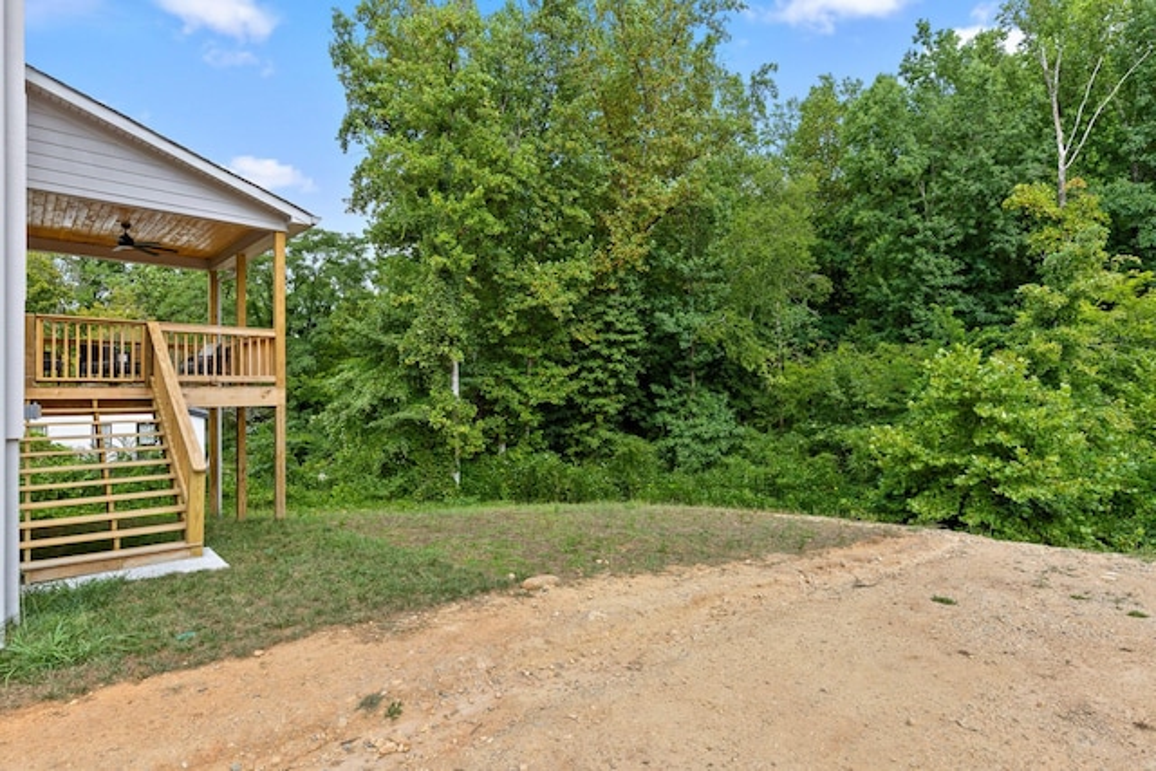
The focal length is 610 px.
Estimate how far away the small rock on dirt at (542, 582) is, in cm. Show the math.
Edges: (519, 586), (560, 580)
Physical size ≈ 33.4 cm
Size in the image = √((560 - 519)² + (586 - 580)²) = 41 px
Distance from the camera = focal length · physical size / size in the image = 610 · 33.4 / 41 = 496.9 cm
